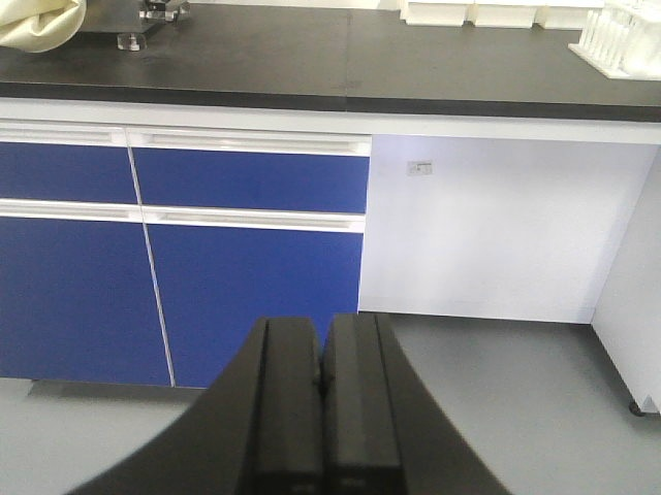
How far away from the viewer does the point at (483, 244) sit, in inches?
Depth: 49.9 in.
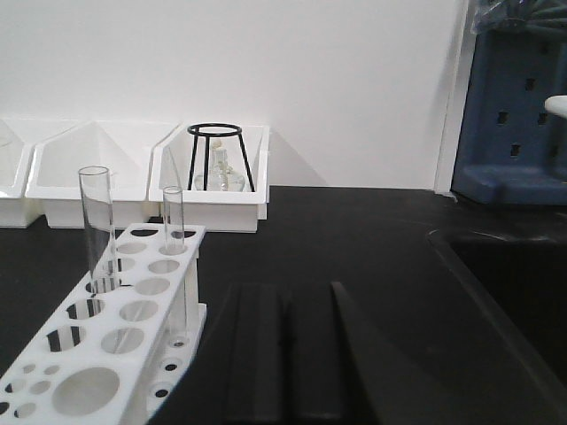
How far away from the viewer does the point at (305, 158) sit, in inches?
Depth: 31.5 in.
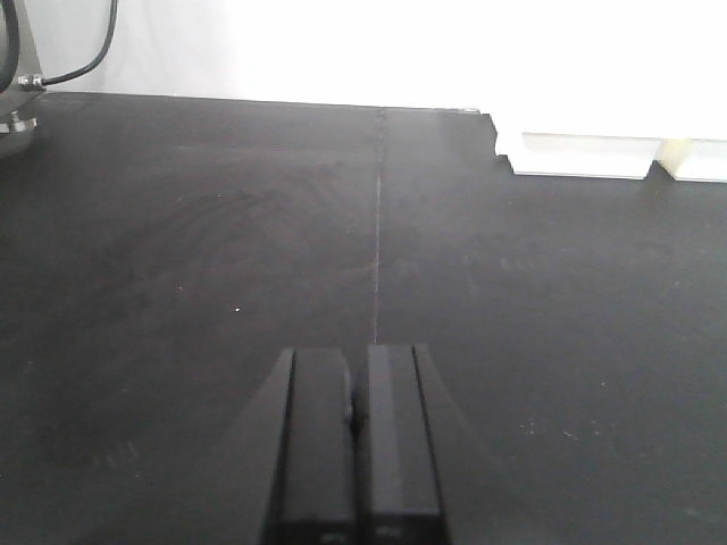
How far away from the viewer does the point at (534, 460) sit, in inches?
Depth: 11.0 in.
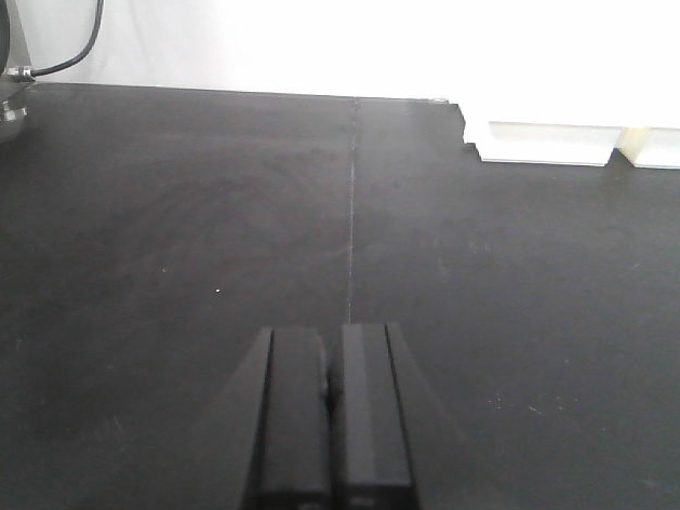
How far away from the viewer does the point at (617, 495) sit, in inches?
Depth: 10.3 in.
